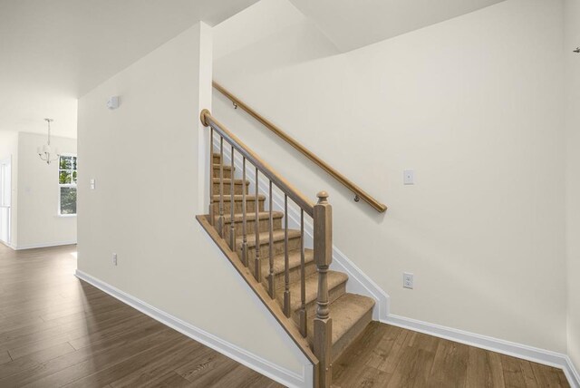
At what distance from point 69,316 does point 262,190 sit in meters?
2.06

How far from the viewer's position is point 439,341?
205 centimetres

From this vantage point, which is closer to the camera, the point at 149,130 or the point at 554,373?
the point at 554,373

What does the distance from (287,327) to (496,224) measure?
155 cm

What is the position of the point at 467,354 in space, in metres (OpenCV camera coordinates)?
(1.16, 1.05, 1.89)

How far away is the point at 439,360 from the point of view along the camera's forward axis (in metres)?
1.82

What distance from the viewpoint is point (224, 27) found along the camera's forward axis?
3512 millimetres

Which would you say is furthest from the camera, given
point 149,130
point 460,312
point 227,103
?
point 227,103

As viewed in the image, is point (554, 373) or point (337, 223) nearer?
point (554, 373)

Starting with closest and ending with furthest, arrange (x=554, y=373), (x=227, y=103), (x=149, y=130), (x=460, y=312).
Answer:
(x=554, y=373)
(x=460, y=312)
(x=149, y=130)
(x=227, y=103)

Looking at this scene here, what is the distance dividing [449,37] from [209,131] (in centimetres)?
191

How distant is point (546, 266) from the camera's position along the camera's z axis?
5.93ft

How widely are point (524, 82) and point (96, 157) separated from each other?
4009 millimetres

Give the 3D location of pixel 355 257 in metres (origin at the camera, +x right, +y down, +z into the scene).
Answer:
(0.57, 0.55, 2.50)

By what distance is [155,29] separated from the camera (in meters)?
2.25

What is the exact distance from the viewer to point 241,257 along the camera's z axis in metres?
1.92

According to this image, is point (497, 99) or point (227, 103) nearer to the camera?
point (497, 99)

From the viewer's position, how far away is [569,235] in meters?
1.70

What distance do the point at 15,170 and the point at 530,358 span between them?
796cm

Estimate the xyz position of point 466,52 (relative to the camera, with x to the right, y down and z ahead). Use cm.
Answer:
(125, -101, 204)

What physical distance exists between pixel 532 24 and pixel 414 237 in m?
1.58

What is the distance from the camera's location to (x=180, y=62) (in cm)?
228

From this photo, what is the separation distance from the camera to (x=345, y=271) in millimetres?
2514
